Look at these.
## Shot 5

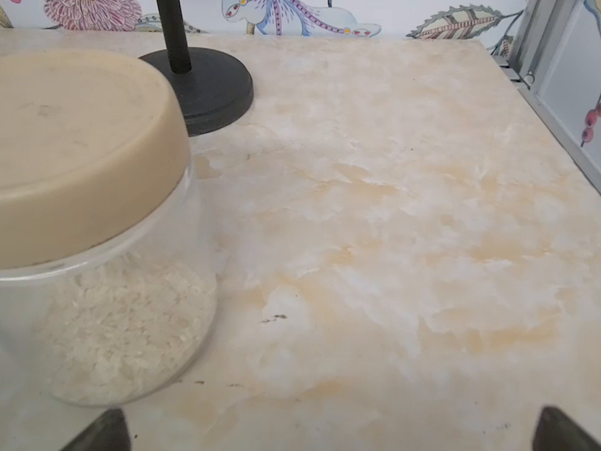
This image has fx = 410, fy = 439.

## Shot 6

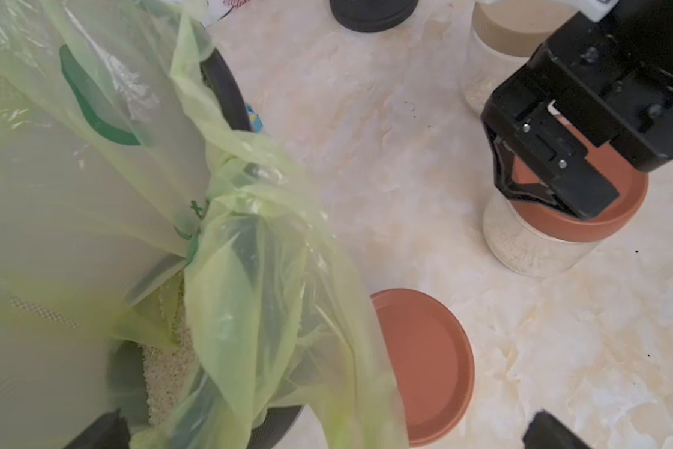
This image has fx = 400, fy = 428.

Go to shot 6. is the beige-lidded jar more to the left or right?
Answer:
right
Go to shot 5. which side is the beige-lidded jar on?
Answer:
left
